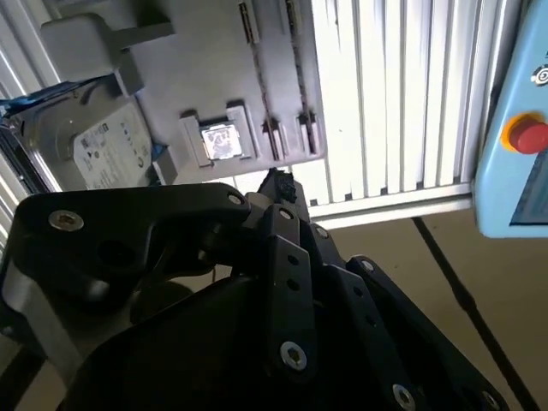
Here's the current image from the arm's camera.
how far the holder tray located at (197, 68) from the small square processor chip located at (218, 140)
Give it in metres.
That's roughly 0.068 metres.

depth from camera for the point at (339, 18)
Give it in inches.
Roughly 11.5 inches.

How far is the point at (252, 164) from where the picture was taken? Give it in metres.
That's 0.356 metres.

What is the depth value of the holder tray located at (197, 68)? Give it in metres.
Roughly 0.307 metres.

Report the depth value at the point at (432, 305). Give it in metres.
1.629 metres from the camera.

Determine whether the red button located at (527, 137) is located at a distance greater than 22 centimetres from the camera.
Yes.

